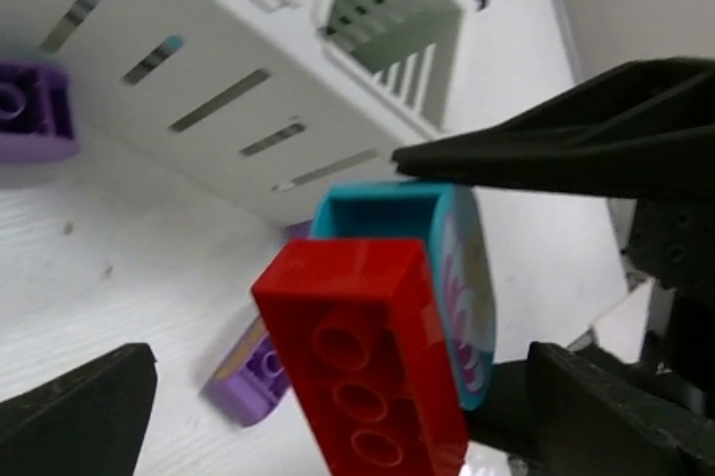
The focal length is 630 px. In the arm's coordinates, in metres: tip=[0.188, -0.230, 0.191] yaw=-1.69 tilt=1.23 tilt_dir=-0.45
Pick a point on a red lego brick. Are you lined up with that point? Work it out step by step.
Red lego brick: pixel (347, 303)
Spot straight below the gripper: (335, 356)
Error right in the picture ≈ -0.019 m
Error up in the picture ≈ 0.007 m
Picture right, in the arm's axes = (cos(yaw), sin(yaw)) = (cos(-1.69), sin(-1.69)) = (-0.119, -0.993)
Picture up, in the arm's axes = (-sin(yaw), cos(yaw)) = (0.993, -0.119)
Move = error right · picture right + error up · picture up = -0.019 · (-0.119, -0.993) + 0.007 · (0.993, -0.119) = (0.009, 0.018) m
New position = tip + move = (0.188, -0.230) + (0.009, 0.018) = (0.197, -0.212) m
Length of the move = √(0.009² + 0.018²) = 0.02012 m
Lined up (within 0.02 m)? 0.02012 ≥ 0.02, so no
